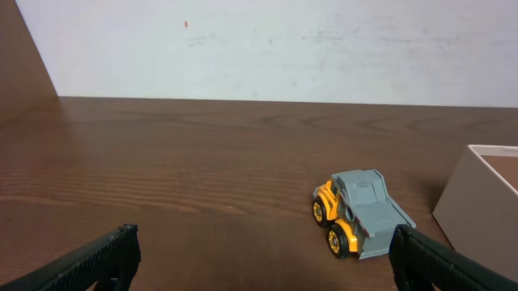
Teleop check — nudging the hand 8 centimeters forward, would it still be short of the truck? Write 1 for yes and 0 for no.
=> 1
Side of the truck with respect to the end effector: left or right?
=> Right.
